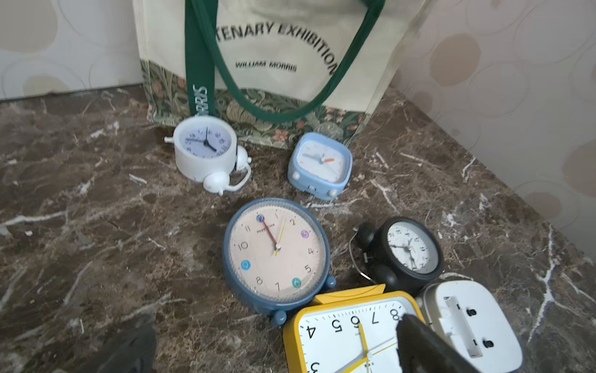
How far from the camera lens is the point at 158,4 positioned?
0.26m

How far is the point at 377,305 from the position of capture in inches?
10.97

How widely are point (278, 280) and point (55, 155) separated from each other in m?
0.33

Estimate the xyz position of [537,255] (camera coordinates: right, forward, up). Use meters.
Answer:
(0.394, 0.443, -0.108)

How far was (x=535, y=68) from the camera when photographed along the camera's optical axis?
0.52 meters

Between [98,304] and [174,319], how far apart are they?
0.243ft

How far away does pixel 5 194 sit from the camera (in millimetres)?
249

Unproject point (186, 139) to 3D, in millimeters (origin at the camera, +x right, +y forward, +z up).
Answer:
(-156, 329, 61)

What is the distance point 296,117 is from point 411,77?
0.54m

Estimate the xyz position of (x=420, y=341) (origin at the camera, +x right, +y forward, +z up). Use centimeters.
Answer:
(4.0, 8.4, -4.8)

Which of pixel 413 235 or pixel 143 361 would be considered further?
pixel 413 235

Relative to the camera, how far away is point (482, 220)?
17.95 inches

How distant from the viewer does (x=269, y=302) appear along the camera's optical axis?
23.5cm

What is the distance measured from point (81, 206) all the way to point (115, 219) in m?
0.04

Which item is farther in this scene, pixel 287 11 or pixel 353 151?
pixel 353 151

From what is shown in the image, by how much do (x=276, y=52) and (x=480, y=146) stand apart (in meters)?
0.56

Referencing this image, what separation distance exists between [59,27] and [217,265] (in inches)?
15.91

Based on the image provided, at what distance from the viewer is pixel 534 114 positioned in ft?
1.76

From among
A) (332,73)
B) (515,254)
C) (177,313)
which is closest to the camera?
(177,313)

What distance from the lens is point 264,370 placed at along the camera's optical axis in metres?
0.23

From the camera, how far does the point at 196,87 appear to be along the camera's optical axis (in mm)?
314

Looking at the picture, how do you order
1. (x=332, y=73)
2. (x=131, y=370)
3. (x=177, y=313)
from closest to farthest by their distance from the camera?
(x=131, y=370), (x=177, y=313), (x=332, y=73)

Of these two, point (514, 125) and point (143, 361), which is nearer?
point (143, 361)
